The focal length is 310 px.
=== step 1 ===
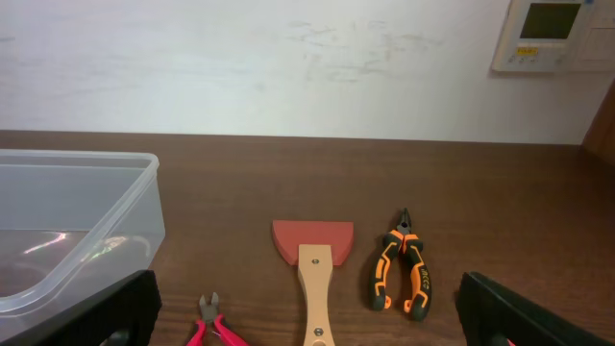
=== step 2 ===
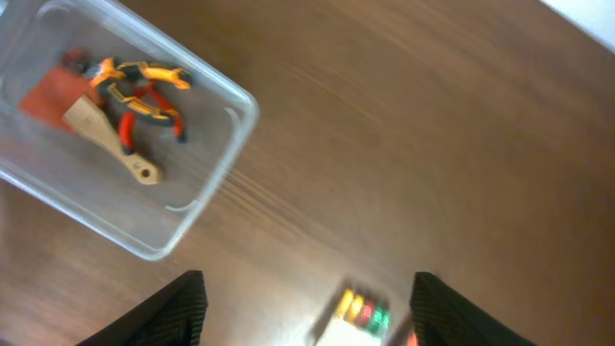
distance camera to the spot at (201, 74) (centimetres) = 38.3
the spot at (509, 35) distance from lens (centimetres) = 40.2
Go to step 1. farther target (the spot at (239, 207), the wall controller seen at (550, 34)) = wall controller seen at (550, 34)
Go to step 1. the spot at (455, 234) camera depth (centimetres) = 37.9
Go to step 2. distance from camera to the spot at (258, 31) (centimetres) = 38.6
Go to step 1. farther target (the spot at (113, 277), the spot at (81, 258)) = spot at (113, 277)
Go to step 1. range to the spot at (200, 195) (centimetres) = 44.0
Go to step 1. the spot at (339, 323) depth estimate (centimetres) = 27.2
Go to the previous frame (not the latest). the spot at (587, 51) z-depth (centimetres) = 53.0
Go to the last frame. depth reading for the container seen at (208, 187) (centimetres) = 39.1
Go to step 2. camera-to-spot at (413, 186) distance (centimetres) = 40.4
